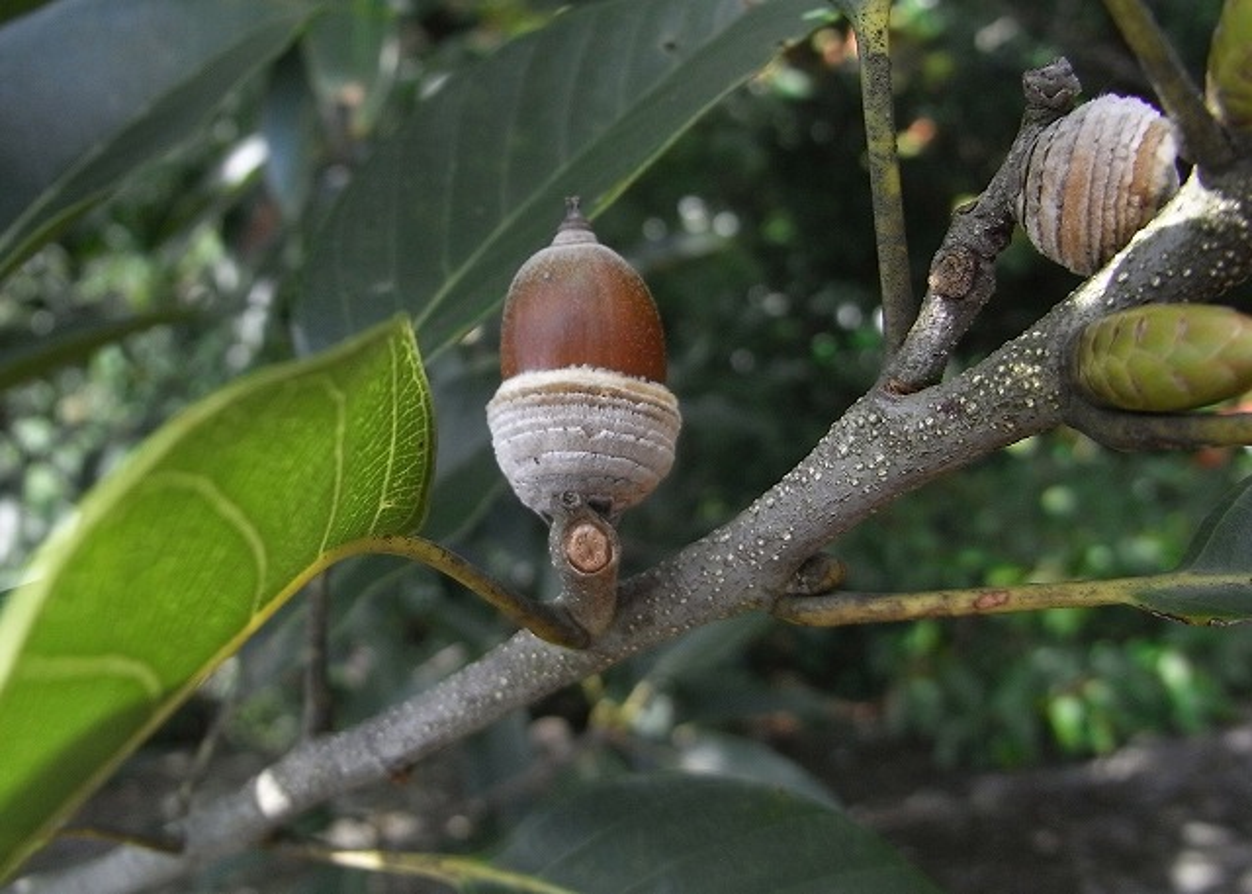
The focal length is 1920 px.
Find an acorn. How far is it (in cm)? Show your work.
Position in the image: (581, 378)
Edge pixels: (574, 202), (597, 511)
Apparent size = sqrt((597 - 574)^2 + (511 - 202)^2) = 310 px
True size ≈ 2.3 cm
Depth = focal length * true size / apparent size = 1920 * 2.3 / 310 = 14.2 cm
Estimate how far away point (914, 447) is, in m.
0.139
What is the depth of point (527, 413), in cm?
14.1
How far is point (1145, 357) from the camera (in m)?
0.121
